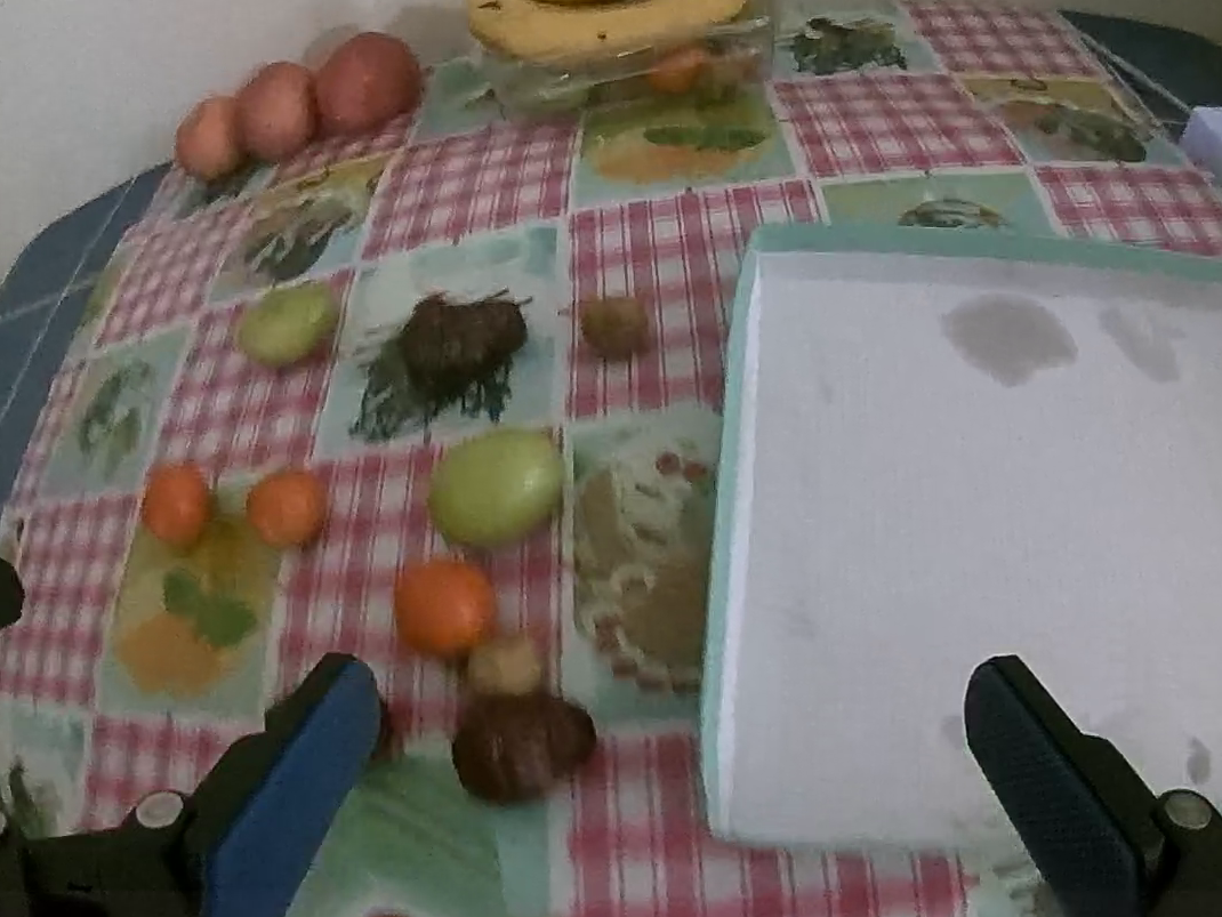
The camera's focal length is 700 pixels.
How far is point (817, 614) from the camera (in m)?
0.227
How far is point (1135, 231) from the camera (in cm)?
28.9
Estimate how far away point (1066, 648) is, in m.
0.206
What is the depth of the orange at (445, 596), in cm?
23.8
